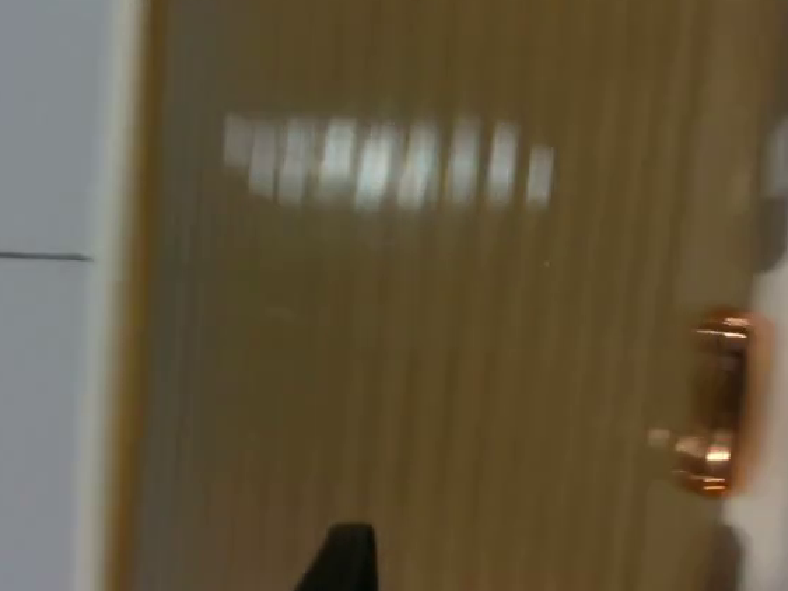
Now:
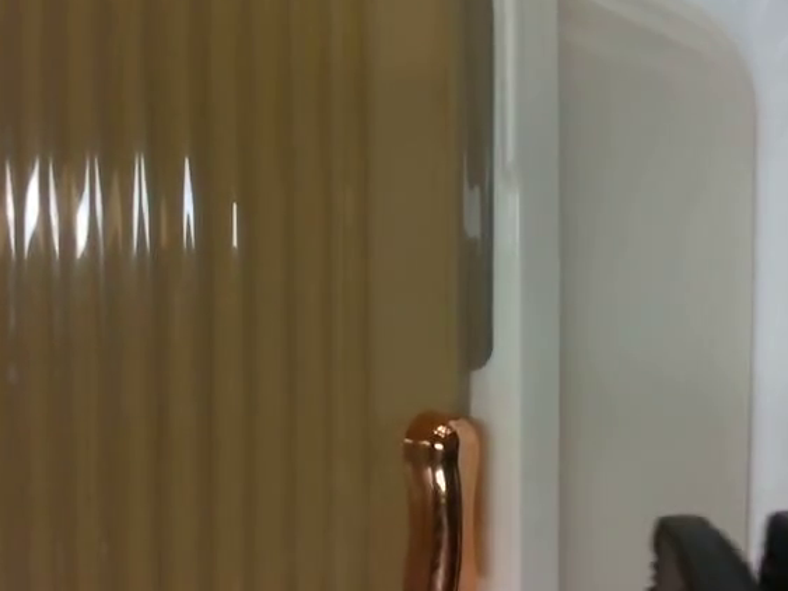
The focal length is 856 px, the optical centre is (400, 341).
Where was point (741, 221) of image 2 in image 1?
out of view
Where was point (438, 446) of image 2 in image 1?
[734, 347]
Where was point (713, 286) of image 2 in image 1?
out of view
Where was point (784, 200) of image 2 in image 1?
out of view
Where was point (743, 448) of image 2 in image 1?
out of view
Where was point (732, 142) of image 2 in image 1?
out of view
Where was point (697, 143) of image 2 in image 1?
out of view
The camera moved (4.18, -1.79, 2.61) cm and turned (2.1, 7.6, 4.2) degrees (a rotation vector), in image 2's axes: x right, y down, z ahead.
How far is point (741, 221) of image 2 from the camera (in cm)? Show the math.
In image 1: out of view, so can't triangulate
Depth ≈ 25.7 cm
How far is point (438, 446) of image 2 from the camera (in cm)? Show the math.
In image 1: (734, 347)
Lens distortion: small
With the camera's turn undone = (734, 347) rotated by (-2.1, -7.6, -4.2) degrees = (610, 358)
Parallax in x = 610 − 438 = 172 px
Pixels from centre = 610 − 400 = 210 px
Depth = (focal length × move right − pixels from centre × move ahead) / parallax = (856 × 4.18 − 210 × 2.61) / 172 = (3578.08 − 548.1) / 172 = 3029.98 / 172 = 17.6 cm
